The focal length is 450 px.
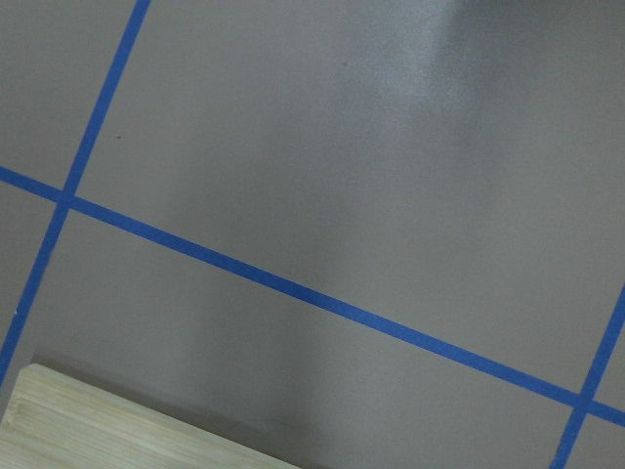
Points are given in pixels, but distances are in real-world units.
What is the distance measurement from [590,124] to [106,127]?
352mm

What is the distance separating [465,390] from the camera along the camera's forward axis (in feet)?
1.063

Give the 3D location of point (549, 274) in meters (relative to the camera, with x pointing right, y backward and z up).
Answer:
(0.168, -0.322, -0.029)

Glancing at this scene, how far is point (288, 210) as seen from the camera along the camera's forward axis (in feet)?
1.082

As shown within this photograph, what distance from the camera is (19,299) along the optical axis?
0.337 meters

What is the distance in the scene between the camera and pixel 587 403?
32.1 centimetres

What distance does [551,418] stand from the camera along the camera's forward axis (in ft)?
1.055

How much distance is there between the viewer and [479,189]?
12.79 inches

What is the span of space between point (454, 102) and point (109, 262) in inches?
10.96

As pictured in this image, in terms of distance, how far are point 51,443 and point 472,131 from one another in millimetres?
372

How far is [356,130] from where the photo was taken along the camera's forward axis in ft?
1.078

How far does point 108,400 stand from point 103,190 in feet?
0.497

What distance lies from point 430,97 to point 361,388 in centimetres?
21.6

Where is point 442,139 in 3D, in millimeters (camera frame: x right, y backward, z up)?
(93, -326, 68)

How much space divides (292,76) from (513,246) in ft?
0.661

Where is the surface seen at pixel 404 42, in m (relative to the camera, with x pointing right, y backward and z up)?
(0.066, -0.328, 0.138)

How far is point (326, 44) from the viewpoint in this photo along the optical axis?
0.330 metres

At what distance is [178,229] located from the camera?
333 mm
